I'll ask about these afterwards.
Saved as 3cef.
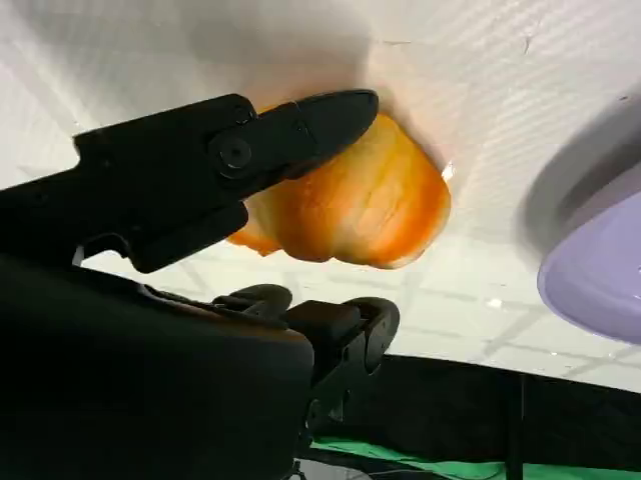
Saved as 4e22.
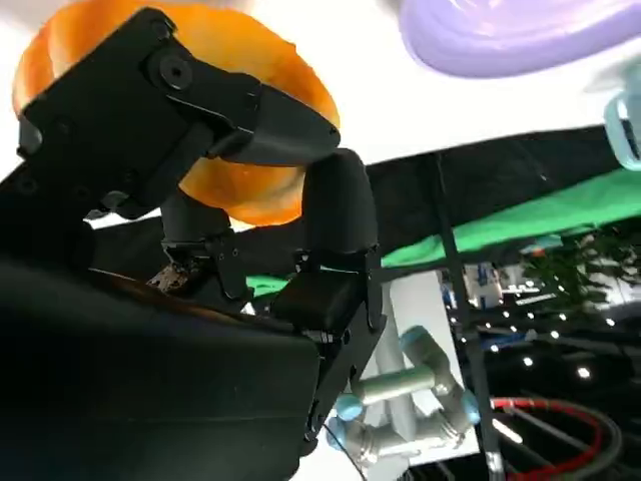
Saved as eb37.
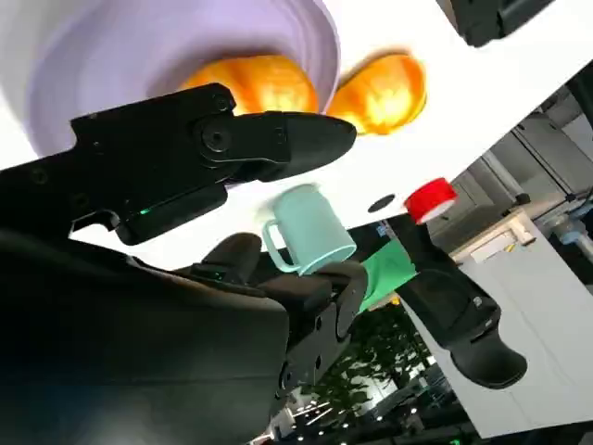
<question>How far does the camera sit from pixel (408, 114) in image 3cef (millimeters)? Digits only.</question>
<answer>145</answer>
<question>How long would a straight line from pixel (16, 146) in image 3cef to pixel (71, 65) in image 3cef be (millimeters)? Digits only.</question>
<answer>81</answer>
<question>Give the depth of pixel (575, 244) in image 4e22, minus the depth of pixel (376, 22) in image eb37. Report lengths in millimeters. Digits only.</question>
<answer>3840</answer>
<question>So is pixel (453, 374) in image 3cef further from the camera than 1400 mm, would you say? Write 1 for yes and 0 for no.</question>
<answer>0</answer>
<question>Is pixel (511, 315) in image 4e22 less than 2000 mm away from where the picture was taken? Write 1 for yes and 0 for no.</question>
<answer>0</answer>
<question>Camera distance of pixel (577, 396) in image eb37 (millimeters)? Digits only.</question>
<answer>2027</answer>
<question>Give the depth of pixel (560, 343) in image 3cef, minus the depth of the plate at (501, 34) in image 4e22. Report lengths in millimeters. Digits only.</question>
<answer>91</answer>
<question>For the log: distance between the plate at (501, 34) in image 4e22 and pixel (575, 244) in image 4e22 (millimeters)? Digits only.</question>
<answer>4668</answer>
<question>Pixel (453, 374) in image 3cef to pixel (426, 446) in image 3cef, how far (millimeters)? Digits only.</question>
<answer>130</answer>
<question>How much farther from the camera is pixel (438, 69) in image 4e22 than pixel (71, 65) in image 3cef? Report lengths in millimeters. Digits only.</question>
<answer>67</answer>
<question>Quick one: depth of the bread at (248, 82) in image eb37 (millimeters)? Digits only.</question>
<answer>219</answer>
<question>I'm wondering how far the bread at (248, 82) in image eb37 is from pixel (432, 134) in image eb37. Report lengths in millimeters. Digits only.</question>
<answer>364</answer>
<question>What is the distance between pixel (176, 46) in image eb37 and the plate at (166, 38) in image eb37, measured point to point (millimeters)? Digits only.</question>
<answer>8</answer>
